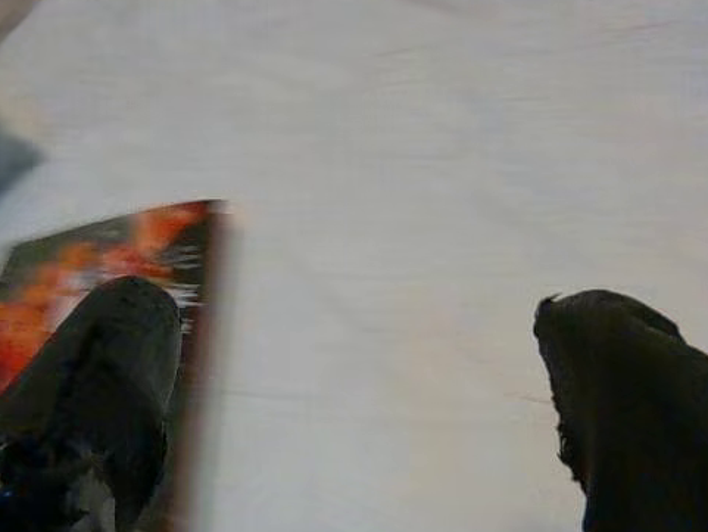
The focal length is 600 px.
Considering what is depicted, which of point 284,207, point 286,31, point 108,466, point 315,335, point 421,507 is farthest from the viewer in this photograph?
point 286,31

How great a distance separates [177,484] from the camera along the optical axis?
0.245 m

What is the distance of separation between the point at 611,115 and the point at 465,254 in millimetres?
147

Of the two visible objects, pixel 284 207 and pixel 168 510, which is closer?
pixel 168 510

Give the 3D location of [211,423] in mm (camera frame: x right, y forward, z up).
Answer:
(-64, 264, -70)

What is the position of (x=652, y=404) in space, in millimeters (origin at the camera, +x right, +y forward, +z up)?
(37, 76, -17)

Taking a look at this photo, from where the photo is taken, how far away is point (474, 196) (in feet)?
1.121

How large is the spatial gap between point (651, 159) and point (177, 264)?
0.880 feet

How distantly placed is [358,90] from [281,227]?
150 mm

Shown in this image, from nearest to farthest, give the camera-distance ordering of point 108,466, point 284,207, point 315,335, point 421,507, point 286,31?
point 108,466
point 421,507
point 315,335
point 284,207
point 286,31

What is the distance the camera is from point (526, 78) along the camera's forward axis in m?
0.416

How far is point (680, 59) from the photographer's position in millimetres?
404

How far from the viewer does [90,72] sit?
0.543 m

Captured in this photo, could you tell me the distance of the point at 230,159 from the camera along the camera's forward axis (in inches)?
15.87

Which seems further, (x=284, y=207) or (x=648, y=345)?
(x=284, y=207)

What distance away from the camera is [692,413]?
71mm

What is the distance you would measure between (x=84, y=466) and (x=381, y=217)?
0.941 feet

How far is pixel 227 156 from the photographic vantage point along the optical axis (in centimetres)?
40.7

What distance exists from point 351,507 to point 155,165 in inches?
11.02

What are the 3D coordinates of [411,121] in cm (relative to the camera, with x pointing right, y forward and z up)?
(3.8, 40.3, 9.7)

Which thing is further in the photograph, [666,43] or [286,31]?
[286,31]

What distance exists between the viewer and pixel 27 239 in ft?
1.228

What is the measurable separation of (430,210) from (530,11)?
245mm
